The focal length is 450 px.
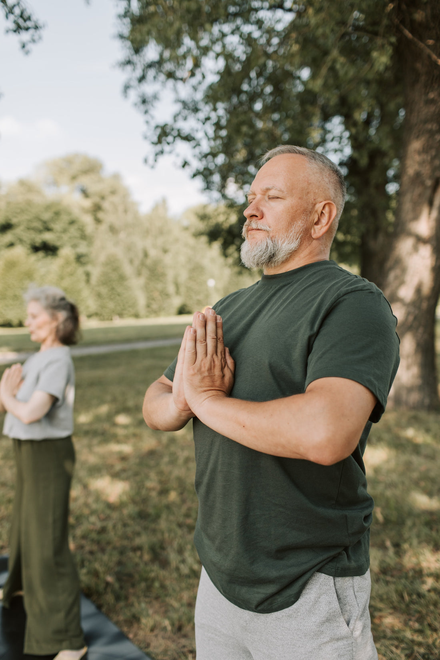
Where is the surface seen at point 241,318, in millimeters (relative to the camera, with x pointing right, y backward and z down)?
(75, -1569, -39)

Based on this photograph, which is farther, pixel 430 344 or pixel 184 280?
pixel 184 280

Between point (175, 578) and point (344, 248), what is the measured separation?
9.49 m

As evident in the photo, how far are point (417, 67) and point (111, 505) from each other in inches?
260

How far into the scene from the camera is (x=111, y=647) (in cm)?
277

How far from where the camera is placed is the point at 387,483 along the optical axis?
463 centimetres

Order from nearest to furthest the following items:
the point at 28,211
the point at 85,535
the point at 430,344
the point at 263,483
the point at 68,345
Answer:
the point at 263,483 < the point at 68,345 < the point at 85,535 < the point at 430,344 < the point at 28,211

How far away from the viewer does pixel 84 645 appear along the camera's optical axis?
276cm

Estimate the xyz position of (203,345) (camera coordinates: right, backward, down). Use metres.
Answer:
(-0.05, -1.37, 0.05)

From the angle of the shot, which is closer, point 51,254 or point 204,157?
point 204,157

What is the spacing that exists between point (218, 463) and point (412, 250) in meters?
6.00

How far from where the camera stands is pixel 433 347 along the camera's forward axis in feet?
23.3

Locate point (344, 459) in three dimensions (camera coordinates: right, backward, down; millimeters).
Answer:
(353, -1286, 366)

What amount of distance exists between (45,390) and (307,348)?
1.97m

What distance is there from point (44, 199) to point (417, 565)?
39.9 metres

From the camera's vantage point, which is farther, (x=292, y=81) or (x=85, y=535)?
(x=292, y=81)

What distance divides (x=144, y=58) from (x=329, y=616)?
9.65 m

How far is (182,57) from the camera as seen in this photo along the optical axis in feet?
22.0

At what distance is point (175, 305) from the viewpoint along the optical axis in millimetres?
37125

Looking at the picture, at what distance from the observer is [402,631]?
2.70 metres

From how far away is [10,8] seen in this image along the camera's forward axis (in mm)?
3988

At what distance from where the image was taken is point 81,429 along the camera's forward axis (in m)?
6.98

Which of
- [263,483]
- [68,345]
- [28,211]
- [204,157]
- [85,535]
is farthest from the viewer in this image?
[28,211]
